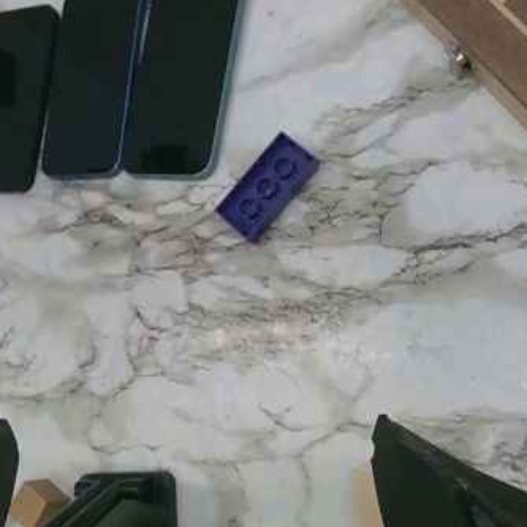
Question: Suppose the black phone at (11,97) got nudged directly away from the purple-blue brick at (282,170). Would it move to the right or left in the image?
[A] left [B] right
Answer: [A] left

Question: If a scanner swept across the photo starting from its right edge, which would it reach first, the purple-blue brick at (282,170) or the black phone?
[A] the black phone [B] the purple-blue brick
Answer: [B] the purple-blue brick

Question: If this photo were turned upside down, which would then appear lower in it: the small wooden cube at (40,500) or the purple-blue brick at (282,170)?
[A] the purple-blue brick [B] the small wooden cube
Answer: [A] the purple-blue brick

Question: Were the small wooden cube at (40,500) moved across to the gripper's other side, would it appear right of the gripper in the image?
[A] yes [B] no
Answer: [A] yes

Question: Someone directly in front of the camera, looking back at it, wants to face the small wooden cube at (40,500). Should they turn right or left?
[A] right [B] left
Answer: [A] right

